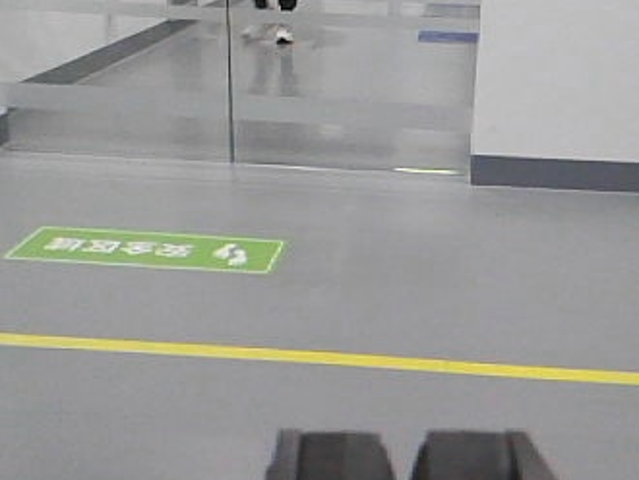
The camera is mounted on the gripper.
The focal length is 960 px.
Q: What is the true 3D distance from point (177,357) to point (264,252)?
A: ~0.65 m
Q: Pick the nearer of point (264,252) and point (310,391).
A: Point (310,391) is closest.
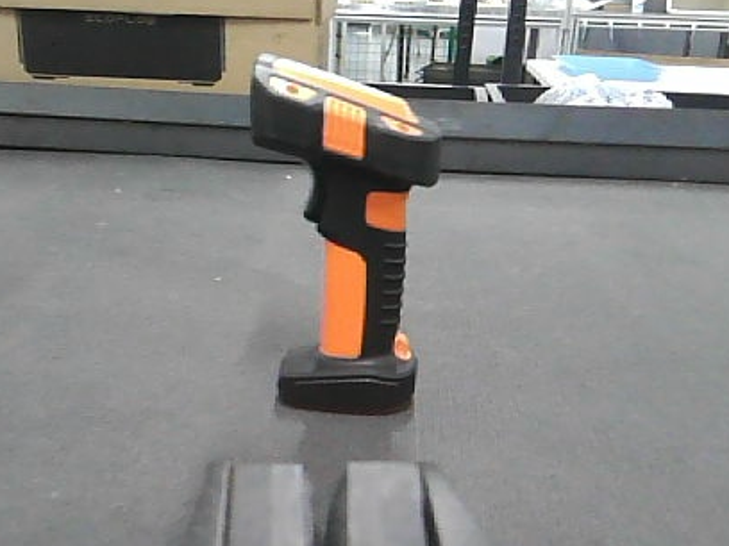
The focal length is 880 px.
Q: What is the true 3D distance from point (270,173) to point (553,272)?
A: ~0.40 m
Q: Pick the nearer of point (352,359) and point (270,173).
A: Point (352,359) is closest.
